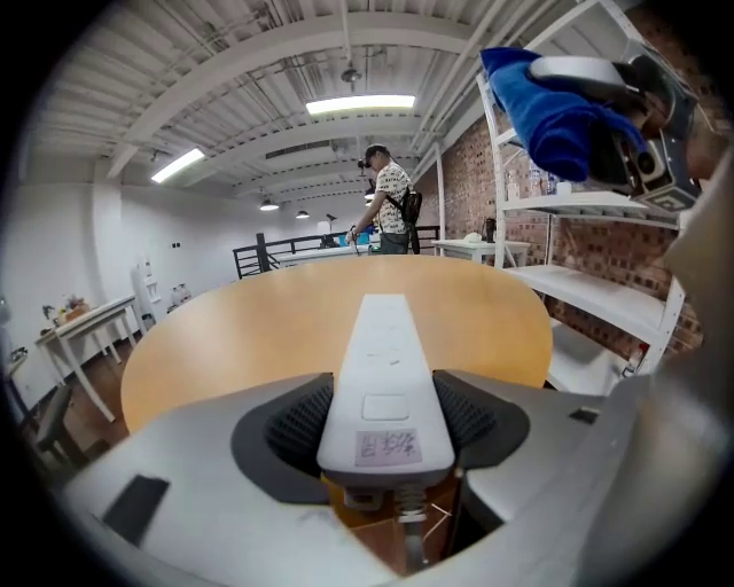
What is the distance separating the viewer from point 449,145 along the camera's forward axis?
2416 mm

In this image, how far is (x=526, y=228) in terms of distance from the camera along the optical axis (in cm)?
140.0

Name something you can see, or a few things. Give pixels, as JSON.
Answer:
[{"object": "table", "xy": [251, 333]}, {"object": "power strip", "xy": [384, 378]}]

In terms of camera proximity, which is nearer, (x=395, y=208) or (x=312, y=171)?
(x=395, y=208)

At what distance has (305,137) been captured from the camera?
87.69 inches

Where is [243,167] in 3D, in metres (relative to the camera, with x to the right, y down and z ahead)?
(-2.972, -2.730, 2.824)

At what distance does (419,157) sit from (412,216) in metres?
3.552

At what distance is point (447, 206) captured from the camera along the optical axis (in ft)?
9.909

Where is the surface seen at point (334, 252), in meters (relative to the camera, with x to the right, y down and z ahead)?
(-0.368, -0.322, 1.461)

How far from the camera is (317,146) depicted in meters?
2.549

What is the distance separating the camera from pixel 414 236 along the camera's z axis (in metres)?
1.558

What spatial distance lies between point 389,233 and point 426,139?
2802mm

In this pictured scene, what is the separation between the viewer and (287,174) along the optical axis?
352.5 centimetres

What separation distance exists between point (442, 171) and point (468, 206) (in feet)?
3.849

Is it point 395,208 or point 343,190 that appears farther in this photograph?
point 343,190

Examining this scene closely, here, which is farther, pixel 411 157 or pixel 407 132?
pixel 411 157

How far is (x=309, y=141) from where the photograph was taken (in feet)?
7.526

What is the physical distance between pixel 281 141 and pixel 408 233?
2910 millimetres
